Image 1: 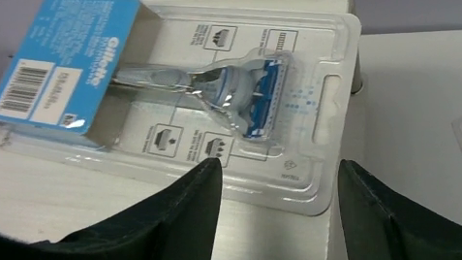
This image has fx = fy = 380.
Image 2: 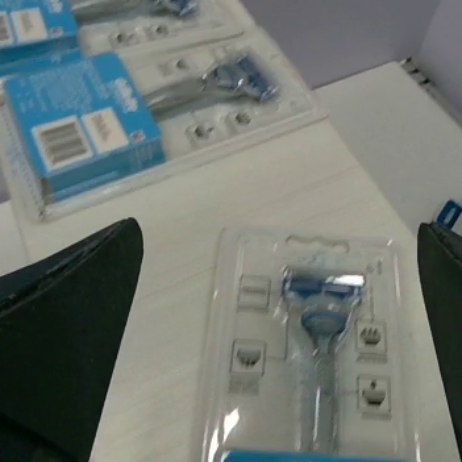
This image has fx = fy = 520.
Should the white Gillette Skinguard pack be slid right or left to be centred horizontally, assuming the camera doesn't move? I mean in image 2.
left

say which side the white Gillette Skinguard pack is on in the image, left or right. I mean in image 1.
left

